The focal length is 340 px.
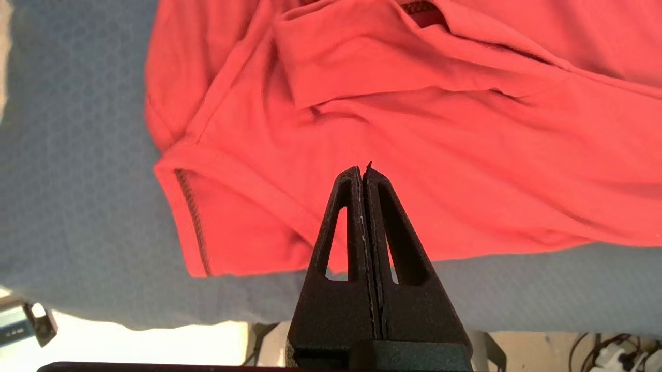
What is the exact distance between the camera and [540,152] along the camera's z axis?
0.769ft

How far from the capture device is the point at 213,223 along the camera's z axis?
0.199m

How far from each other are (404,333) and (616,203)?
0.864ft

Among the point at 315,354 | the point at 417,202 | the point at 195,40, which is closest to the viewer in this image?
the point at 315,354

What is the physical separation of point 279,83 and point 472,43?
4.43 inches

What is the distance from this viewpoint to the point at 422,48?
0.640ft

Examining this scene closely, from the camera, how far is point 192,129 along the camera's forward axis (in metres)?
0.182

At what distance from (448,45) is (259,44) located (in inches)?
4.10

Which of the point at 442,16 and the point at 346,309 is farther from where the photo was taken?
the point at 442,16

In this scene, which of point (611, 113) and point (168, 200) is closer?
point (168, 200)

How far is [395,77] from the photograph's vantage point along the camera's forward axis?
200mm

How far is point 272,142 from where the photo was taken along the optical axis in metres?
0.196

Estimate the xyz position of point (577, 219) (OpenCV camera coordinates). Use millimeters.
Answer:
(181, 21, 248)

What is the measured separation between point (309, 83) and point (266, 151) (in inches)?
1.81

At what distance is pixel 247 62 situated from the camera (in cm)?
18.3

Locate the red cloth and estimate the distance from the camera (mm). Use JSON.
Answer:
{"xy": [466, 129], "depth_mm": 219}

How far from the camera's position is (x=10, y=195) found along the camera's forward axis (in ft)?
0.673

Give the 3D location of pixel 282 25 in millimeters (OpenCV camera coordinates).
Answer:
(-25, -82, 167)
